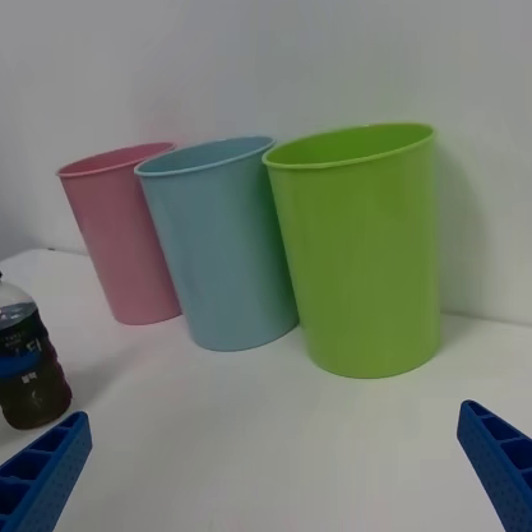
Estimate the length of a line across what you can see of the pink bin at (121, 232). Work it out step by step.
Physical size ≈ 26.0 cm
Edges: (115, 150), (122, 323)
Size in pixels = √((122 - 115)² + (323 - 150)²) = 173 px
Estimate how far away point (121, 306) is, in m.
0.706
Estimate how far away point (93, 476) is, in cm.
44.8
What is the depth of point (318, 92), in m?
0.561
